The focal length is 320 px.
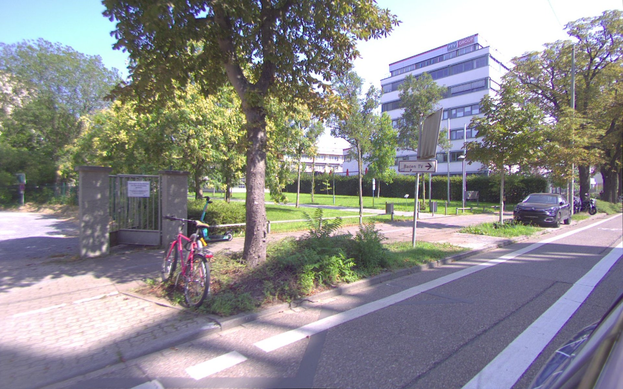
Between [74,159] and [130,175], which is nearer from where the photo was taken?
[130,175]

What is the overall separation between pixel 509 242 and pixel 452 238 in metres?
1.70

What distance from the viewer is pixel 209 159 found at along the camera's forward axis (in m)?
10.3

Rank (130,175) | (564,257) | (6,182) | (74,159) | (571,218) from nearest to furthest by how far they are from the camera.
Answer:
(564,257)
(130,175)
(571,218)
(74,159)
(6,182)

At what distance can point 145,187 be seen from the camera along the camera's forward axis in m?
10.4

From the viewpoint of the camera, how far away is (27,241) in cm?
909

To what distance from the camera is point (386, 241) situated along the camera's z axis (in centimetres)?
906

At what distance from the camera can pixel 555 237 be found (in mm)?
10551

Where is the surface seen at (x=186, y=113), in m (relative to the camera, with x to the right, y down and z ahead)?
(-3.78, -2.32, 10.04)

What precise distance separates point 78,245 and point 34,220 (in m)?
17.4

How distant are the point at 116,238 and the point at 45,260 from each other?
1.91 m

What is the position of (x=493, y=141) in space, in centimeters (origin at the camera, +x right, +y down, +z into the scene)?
(707, -181, 1223)

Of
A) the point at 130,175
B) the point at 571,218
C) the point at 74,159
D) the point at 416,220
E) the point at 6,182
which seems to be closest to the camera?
the point at 130,175

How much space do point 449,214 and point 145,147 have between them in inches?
626

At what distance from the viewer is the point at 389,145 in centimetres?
3905

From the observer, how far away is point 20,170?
108 ft

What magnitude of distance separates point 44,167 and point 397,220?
37169 mm

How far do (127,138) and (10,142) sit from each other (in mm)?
42815

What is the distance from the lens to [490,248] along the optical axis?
349 inches

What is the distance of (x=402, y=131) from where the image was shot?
2196 cm

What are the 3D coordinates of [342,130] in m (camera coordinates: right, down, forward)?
(2.05, -3.34, 18.58)

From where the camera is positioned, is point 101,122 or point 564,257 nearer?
point 564,257

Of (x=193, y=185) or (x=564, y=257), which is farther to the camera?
(x=193, y=185)
